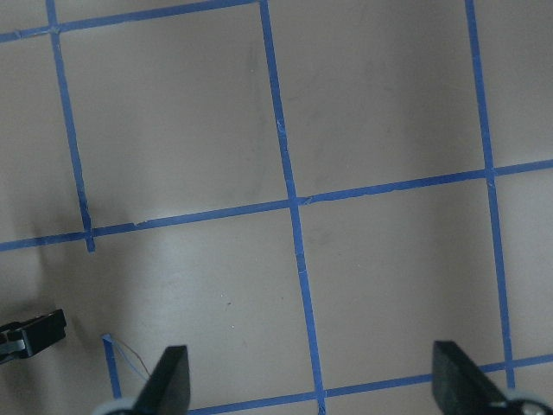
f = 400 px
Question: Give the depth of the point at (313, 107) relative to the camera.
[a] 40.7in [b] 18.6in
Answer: [b]

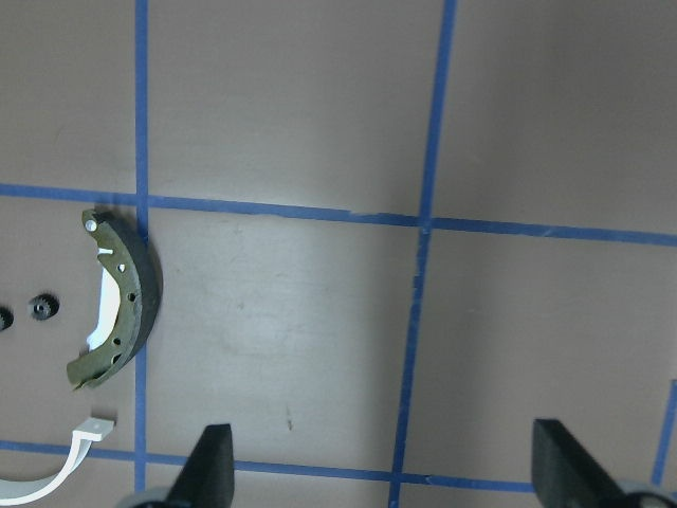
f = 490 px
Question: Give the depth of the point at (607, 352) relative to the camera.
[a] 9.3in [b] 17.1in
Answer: [b]

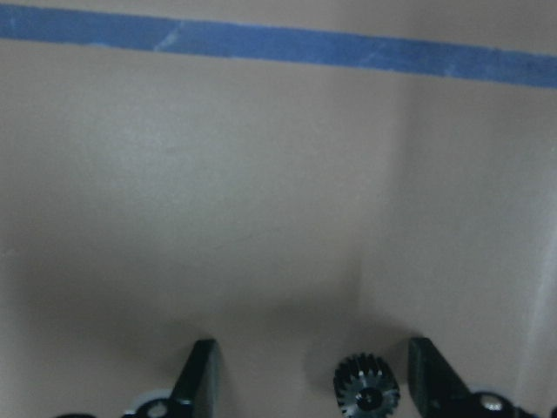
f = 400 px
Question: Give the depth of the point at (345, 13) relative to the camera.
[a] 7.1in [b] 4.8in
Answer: [b]

